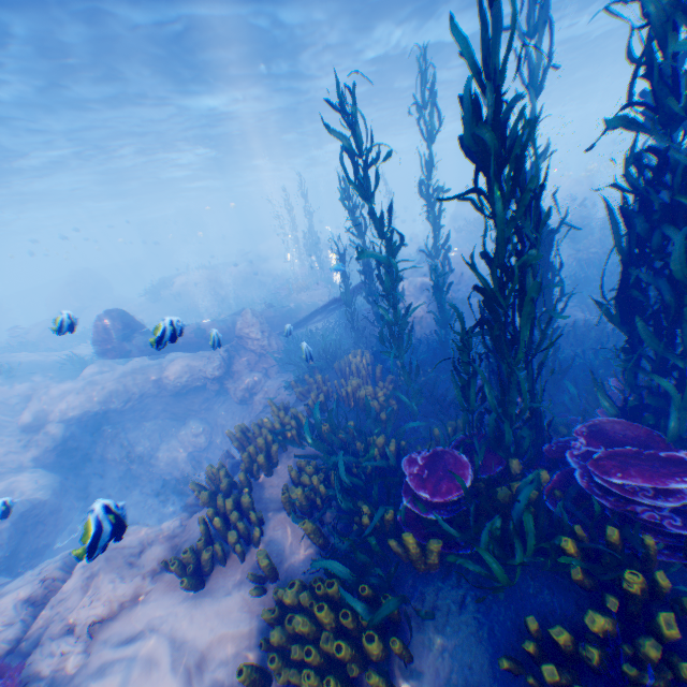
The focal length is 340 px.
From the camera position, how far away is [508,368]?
175 inches

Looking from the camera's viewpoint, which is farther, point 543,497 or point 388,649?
point 543,497

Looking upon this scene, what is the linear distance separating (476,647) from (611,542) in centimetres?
177

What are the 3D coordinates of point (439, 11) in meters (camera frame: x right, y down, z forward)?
(4.40, -15.20, 15.72)

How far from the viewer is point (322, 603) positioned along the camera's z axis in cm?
388

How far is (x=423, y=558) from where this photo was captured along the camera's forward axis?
13.9ft

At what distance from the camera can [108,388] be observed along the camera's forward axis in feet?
47.3

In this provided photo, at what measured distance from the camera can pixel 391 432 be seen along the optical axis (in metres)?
7.25

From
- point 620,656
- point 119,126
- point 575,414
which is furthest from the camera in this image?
point 119,126

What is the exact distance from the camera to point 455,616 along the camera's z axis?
3852mm

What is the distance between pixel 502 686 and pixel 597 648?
1022 millimetres

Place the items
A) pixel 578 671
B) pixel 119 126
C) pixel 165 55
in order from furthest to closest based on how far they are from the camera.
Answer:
1. pixel 119 126
2. pixel 165 55
3. pixel 578 671

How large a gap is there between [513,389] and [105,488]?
17340 millimetres

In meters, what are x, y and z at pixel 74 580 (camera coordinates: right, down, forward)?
(-4.47, 3.93, 5.71)

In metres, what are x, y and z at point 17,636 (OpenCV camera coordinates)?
(-5.17, 4.64, 5.45)

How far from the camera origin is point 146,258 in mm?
50719

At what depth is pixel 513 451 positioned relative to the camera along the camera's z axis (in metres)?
4.94

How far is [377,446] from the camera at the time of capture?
251 inches

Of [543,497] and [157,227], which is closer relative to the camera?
[543,497]

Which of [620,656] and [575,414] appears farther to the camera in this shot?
[575,414]

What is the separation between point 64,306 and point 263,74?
28583mm

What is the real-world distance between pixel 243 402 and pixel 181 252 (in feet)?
152

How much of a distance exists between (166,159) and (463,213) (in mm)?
26996
